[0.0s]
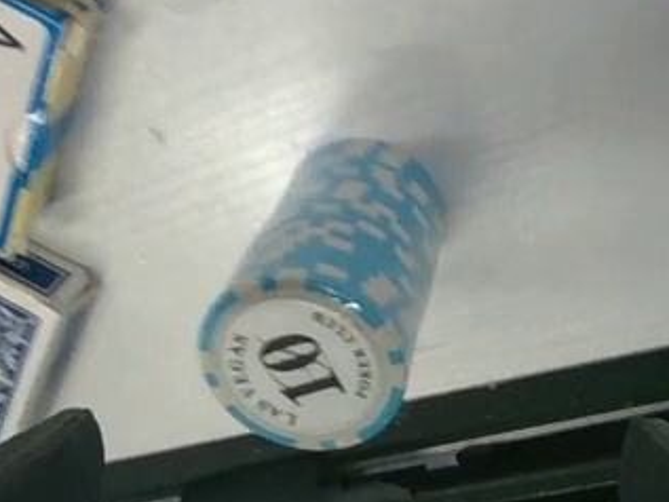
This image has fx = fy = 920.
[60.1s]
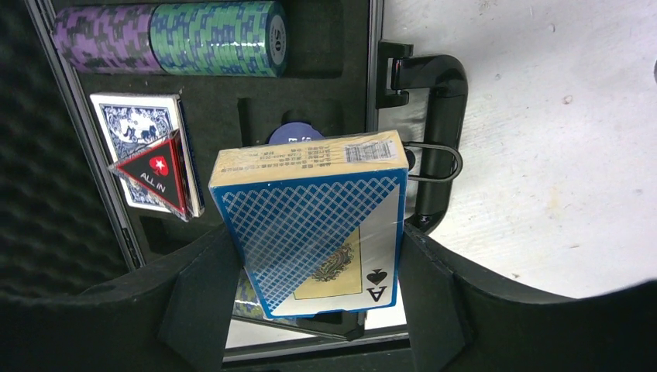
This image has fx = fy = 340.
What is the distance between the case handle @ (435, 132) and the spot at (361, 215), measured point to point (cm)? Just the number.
12.7
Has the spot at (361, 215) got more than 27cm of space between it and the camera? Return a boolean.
false
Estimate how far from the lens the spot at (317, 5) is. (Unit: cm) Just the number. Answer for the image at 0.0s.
20.7
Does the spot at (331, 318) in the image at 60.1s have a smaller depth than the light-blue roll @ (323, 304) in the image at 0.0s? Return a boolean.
false
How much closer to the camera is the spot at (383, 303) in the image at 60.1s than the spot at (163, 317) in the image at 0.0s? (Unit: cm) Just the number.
10.0
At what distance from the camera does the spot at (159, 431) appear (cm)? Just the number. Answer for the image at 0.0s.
28.1
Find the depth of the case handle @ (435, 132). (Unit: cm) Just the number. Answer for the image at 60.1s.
22.3
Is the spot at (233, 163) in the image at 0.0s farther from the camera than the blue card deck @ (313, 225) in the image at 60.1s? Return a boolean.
true
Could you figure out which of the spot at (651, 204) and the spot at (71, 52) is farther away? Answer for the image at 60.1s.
spot at (651, 204)
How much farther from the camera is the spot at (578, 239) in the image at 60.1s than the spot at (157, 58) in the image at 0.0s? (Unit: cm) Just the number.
3.7
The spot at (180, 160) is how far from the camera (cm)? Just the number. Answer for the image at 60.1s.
23.0
